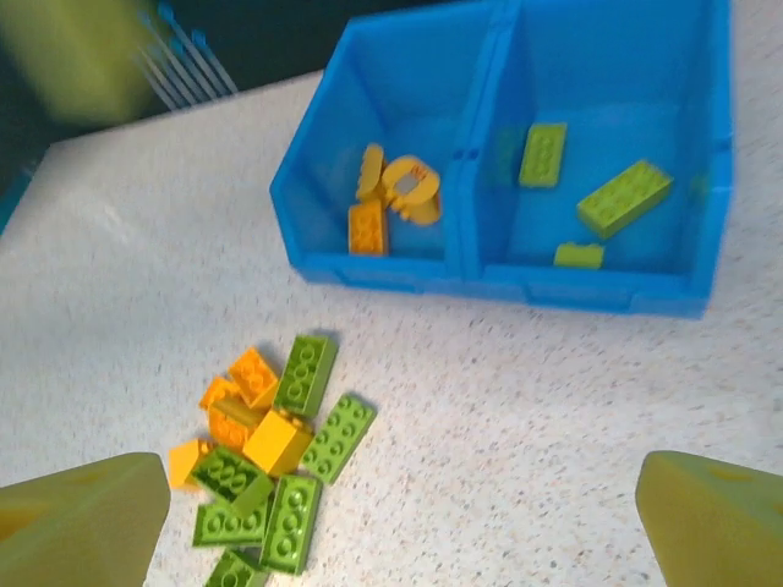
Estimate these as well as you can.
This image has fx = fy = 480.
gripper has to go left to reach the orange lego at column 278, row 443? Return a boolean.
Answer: True
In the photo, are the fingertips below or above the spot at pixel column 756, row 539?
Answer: Above.
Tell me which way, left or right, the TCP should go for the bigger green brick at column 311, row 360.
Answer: Left.
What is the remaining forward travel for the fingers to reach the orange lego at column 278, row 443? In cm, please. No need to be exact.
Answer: Around 20cm.
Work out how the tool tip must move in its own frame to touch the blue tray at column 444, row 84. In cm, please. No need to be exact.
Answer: 5cm to the right, then 5cm up, then 44cm forward.
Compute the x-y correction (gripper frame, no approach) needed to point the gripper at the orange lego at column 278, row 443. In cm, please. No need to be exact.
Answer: 9cm to the left, then 18cm down.
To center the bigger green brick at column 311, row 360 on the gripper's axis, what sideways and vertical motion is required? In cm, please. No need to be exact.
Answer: 7cm to the left, then 15cm down.
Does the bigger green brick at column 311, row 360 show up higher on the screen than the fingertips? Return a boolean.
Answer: True.
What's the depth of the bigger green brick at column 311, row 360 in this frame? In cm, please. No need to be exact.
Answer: Around 40cm.
